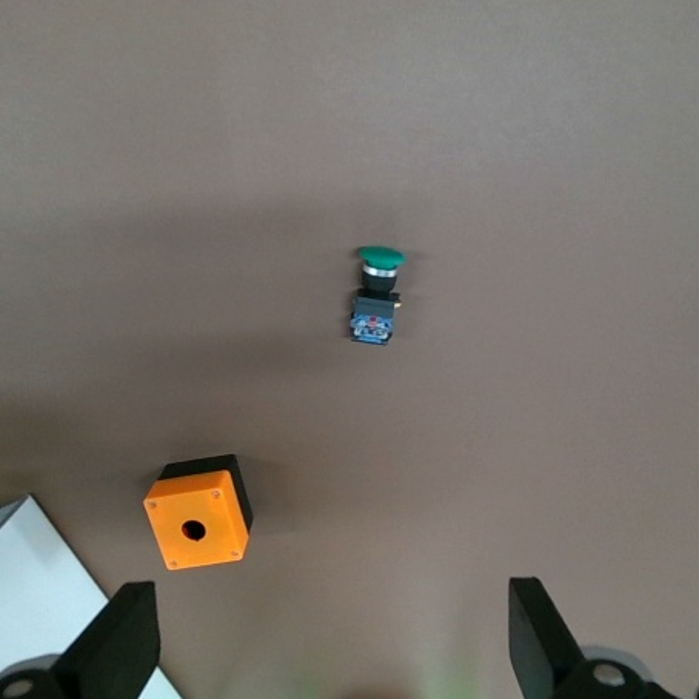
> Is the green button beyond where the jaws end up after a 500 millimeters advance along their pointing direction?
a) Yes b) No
b
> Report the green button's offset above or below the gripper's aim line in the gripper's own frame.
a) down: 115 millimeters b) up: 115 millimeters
b
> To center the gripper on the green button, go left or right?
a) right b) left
a
